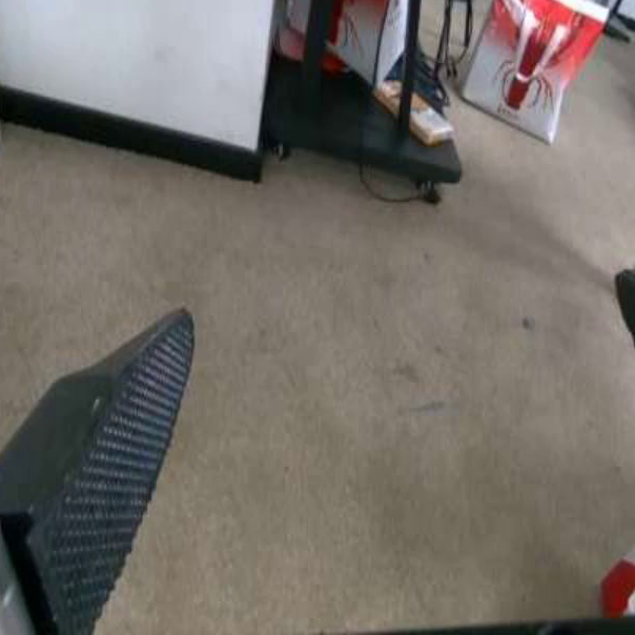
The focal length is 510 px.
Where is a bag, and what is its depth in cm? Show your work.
Position in the image: (538, 34)
Endpoints: (483, 28), (577, 71)
Size in pixels = sqrt((577 - 483)^2 + (71 - 28)^2) = 103 px
True size ≈ 26.4 cm
Depth = focal length * true size / size in pixels = 510 * 26.4 / 103 = 130.7 cm
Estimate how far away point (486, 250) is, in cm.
100.3
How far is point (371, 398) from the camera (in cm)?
68.9
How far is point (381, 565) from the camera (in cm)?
54.7
